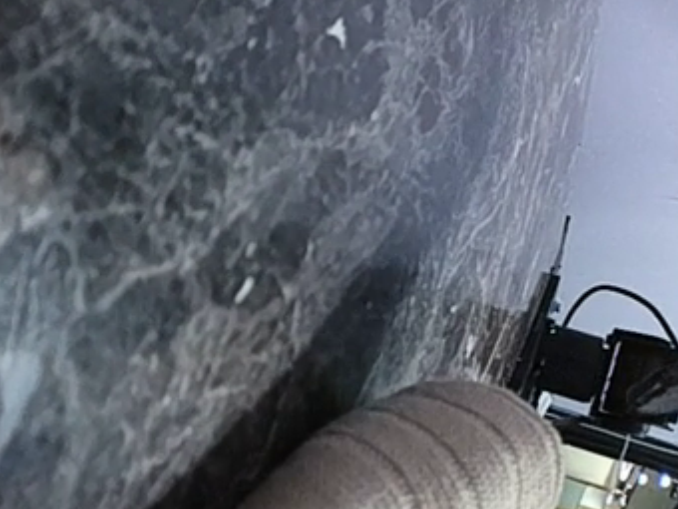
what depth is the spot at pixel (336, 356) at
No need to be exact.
Roughly 118 mm.
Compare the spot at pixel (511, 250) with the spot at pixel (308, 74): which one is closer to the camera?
The spot at pixel (308, 74).
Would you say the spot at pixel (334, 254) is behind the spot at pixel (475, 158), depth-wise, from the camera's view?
No.
